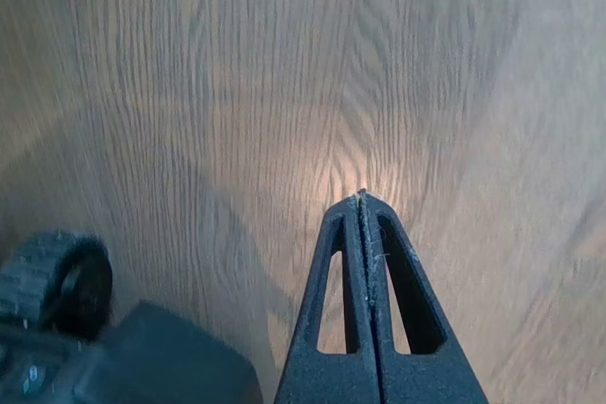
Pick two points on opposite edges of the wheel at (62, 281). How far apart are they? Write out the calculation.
True span ≈ 12.1 cm
Edges: (0, 268), (111, 292)
Span in pixels = √((111 − 0)² + (292 − 268)²) = 114 px
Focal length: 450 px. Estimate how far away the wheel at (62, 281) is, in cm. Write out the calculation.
Depth = focal length × true span ÷ span in pixels = 450 × 12.1 ÷ 114 = 47.8 cm
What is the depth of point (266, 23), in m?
0.375
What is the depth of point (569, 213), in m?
0.427
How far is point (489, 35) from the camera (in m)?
0.352
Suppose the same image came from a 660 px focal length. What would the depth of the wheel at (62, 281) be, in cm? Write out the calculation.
Depth = focal length × true span ÷ span in pixels = 660 × 12.1 ÷ 114 = 70.1 cm
